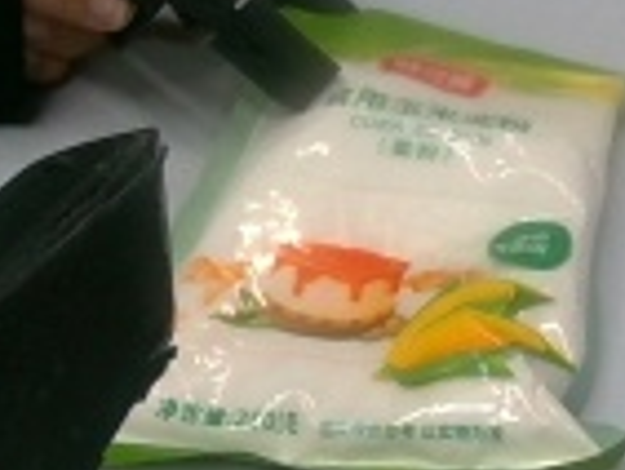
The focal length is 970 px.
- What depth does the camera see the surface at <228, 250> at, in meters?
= 0.296
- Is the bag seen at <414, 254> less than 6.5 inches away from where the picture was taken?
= no
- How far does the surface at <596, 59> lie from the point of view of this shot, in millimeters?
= 414
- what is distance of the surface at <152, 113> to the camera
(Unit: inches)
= 15.6
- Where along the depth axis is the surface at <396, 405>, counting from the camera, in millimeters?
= 253
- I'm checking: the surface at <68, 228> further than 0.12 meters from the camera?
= no
